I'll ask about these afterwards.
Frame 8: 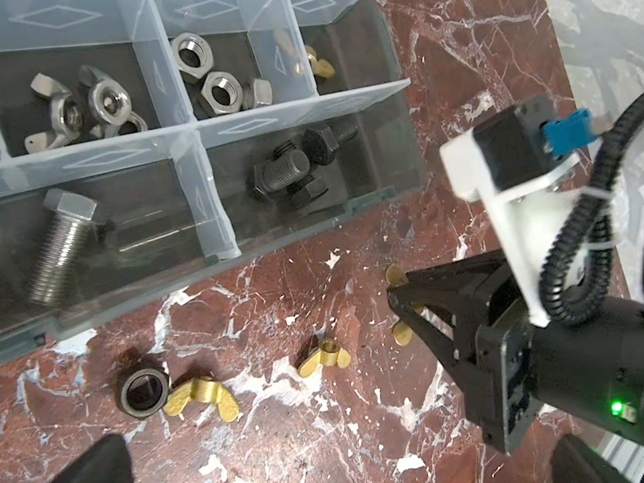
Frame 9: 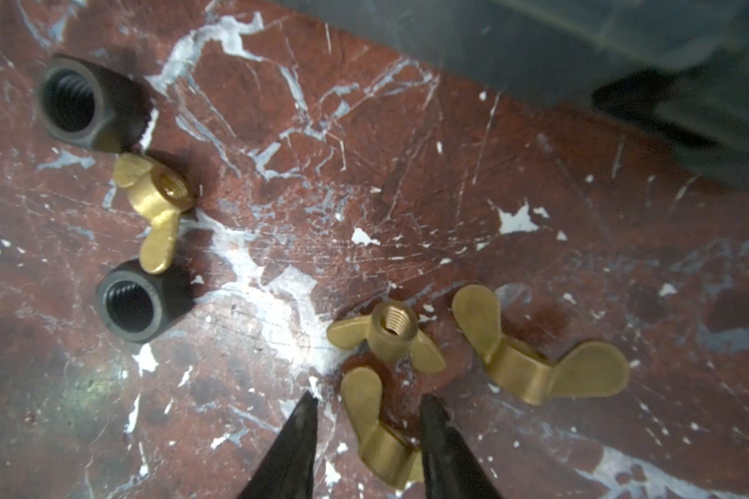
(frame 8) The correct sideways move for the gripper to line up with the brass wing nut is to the left.
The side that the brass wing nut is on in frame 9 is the right.
